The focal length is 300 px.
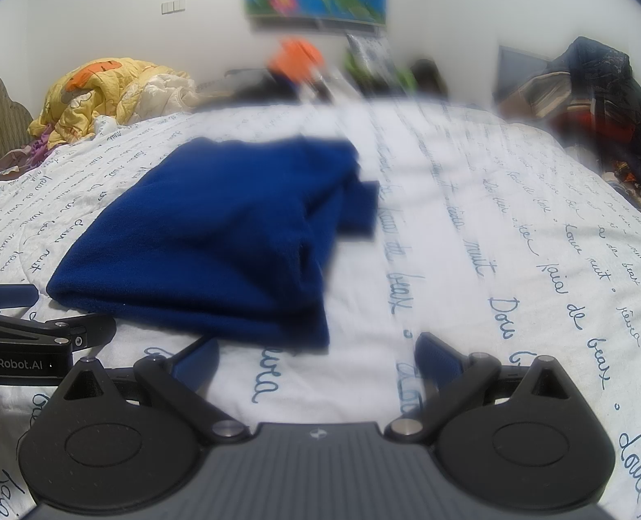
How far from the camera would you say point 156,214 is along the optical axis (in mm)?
199

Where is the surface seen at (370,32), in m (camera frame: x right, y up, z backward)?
(0.431, 2.010, -2.083)

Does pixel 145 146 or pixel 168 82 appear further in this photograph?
pixel 168 82

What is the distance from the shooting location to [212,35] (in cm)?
168.2

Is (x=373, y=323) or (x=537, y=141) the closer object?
(x=373, y=323)

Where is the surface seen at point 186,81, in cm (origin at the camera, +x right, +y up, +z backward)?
(-44.2, 59.5, -80.5)

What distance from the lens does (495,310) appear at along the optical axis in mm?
168

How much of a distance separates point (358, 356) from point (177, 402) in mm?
101

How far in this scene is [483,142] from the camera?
496 mm

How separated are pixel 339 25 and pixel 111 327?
2.73 meters

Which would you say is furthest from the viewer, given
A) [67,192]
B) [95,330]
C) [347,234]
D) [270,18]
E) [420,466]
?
[270,18]

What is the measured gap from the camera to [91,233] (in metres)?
0.20

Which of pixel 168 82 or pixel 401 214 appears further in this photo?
pixel 168 82

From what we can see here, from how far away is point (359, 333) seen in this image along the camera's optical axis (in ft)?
0.52

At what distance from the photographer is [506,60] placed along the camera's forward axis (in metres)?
1.62

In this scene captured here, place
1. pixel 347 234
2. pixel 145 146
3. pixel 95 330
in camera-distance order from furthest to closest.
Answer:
pixel 145 146 > pixel 347 234 > pixel 95 330

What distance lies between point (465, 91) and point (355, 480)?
2915 millimetres

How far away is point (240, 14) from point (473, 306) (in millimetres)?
2498

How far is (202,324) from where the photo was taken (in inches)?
5.88

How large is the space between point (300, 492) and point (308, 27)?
267.9 centimetres

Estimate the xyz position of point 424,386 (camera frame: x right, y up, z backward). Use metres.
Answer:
(0.050, -0.061, -0.131)

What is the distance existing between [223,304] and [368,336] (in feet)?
0.26

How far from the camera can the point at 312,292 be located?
144mm
